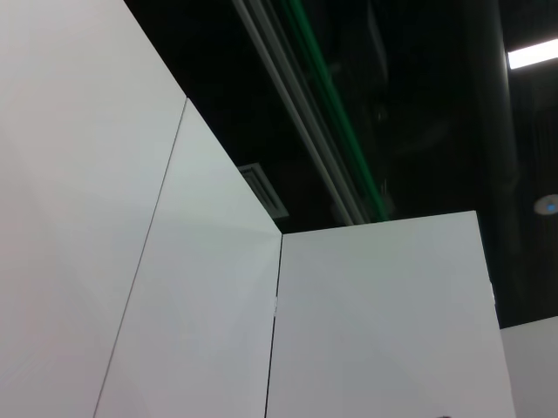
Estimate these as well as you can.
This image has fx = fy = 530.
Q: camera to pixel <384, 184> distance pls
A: 325.8cm
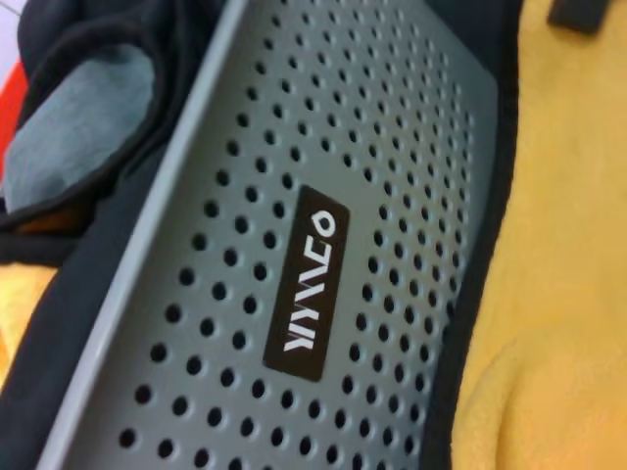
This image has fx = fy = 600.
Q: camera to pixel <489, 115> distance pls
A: 25.4cm
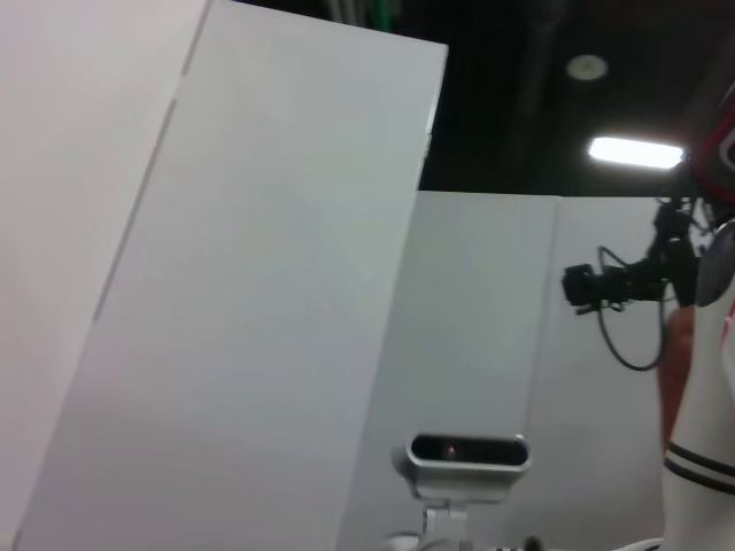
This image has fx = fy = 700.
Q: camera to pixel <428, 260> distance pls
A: 155.3cm
